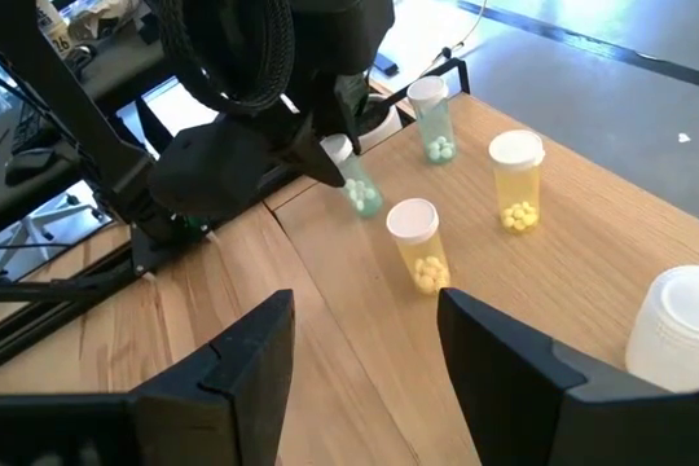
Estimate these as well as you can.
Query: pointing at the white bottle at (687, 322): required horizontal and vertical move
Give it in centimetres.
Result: right 11.3 centimeters, down 2.4 centimeters
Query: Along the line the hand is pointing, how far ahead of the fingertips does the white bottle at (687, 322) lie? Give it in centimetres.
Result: approx. 2.9 centimeters
